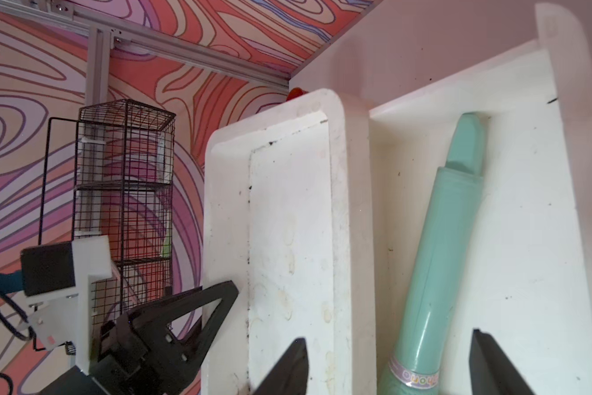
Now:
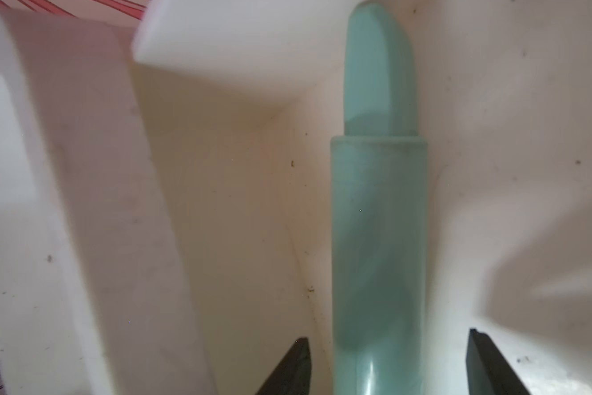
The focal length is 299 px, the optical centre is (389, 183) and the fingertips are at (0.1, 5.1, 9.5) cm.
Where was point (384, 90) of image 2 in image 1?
[471, 152]
